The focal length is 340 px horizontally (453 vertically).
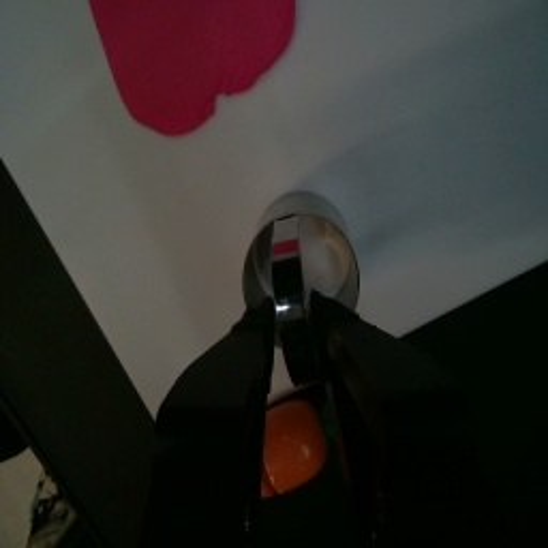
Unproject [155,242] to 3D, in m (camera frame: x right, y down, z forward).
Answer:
(-0.071, -0.014, 0.205)

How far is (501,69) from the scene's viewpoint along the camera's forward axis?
16.3 centimetres

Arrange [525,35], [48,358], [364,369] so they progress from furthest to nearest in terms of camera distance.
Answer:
[48,358]
[525,35]
[364,369]

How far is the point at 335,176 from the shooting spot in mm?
184

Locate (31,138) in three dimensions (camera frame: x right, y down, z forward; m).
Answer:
(-0.140, -0.060, 0.193)

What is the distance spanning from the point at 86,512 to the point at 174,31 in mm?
282

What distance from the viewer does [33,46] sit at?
0.179 meters

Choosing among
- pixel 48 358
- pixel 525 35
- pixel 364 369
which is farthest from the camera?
pixel 48 358

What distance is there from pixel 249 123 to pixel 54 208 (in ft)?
0.419

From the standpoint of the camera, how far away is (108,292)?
0.217 metres

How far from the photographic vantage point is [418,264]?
0.194 m

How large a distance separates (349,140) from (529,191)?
3.87 inches

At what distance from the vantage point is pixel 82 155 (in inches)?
7.62

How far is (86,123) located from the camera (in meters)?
0.188

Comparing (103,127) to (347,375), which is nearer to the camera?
(347,375)

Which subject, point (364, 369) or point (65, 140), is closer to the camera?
point (364, 369)

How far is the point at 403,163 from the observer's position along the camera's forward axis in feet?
0.588

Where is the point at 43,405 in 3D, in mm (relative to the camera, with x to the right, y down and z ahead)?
(-171, 74, 248)

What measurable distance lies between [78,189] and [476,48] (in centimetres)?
22.4

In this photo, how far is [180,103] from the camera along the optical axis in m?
0.181

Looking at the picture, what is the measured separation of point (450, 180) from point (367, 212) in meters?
0.045

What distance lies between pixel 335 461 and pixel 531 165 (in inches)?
7.13

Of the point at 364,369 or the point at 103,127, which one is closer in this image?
the point at 364,369
